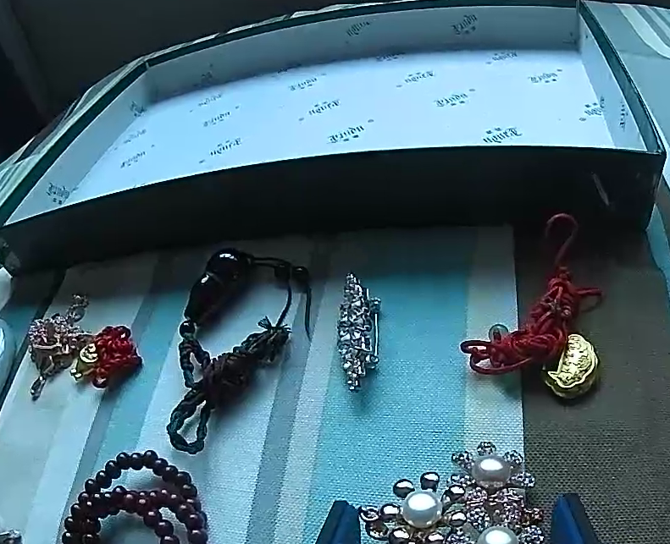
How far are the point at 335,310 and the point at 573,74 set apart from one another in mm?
210

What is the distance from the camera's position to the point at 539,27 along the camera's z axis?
0.992ft

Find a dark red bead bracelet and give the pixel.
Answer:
[195,538]

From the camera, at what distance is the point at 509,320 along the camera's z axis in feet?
0.50

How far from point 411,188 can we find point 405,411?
0.08 meters

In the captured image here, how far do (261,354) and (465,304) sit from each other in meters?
0.07

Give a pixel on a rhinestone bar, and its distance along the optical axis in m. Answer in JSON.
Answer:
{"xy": [357, 334], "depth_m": 0.153}

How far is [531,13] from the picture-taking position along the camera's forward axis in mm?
299

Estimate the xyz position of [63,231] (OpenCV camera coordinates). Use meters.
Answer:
(-0.134, -0.026, 0.230)

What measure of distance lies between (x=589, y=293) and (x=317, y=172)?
101mm

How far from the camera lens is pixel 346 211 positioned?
19.5 cm

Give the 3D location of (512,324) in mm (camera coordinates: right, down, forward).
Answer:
(54, 15, 152)

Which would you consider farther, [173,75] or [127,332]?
[173,75]

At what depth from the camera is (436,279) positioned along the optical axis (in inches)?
6.83

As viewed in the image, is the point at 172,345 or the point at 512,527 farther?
the point at 172,345

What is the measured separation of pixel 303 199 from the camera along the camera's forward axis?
0.636ft

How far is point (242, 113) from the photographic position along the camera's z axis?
0.32 meters

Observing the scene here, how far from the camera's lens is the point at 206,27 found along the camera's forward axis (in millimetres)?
762

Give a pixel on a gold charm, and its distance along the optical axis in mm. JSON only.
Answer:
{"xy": [568, 369], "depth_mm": 131}

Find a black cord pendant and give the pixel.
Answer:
(213, 291)

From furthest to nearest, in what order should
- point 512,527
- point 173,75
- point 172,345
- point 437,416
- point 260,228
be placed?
1. point 173,75
2. point 260,228
3. point 172,345
4. point 437,416
5. point 512,527
